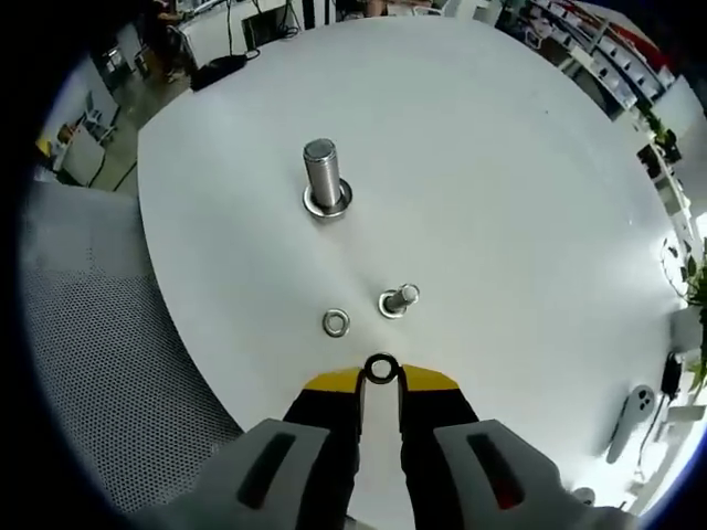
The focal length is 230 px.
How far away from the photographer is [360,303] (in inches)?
6.54

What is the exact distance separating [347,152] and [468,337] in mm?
192

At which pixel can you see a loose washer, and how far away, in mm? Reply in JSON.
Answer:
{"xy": [336, 322], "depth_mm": 162}

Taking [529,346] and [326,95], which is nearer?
[529,346]

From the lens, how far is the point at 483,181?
20.3 cm

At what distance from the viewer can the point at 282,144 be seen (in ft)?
0.658

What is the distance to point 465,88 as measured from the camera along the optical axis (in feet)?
0.829

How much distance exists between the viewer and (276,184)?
188mm

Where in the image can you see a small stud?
[398, 299]

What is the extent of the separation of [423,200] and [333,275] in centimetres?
9.9

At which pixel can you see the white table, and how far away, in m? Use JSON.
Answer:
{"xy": [497, 188], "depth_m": 0.203}

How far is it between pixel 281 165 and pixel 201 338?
0.559 ft

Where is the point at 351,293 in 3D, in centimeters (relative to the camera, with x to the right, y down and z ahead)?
(-1.4, 2.0, 16.8)

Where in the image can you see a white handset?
(626, 425)

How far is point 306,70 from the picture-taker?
24.4 centimetres

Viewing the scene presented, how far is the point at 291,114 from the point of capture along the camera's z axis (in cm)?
21.4

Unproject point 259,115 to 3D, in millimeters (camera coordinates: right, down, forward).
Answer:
(-133, -179, 213)

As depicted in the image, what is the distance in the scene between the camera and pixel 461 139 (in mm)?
217

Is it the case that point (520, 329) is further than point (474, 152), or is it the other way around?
point (474, 152)

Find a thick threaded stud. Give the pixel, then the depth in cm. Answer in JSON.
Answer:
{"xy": [322, 175], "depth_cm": 13.1}

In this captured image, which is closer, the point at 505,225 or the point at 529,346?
the point at 529,346

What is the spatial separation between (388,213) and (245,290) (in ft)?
0.424

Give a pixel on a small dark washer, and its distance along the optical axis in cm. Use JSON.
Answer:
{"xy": [381, 368], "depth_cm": 12.6}
